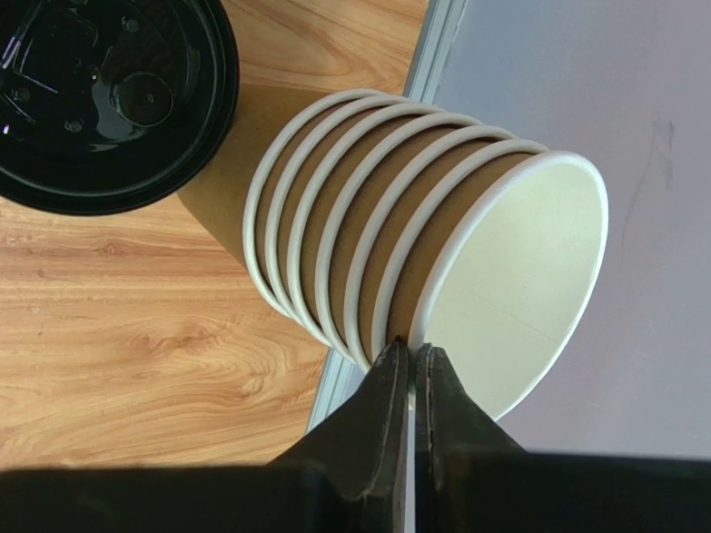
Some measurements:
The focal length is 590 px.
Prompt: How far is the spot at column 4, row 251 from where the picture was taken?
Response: It's 26.6 cm away.

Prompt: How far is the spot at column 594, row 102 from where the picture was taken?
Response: It's 32.2 cm away.

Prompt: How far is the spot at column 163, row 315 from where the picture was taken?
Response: It's 32.3 cm away.

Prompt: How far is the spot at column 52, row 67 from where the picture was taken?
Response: It's 19.3 cm away.

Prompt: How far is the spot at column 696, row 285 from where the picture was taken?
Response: It's 27.9 cm away.

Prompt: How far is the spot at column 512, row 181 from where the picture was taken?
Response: It's 13.5 cm away.

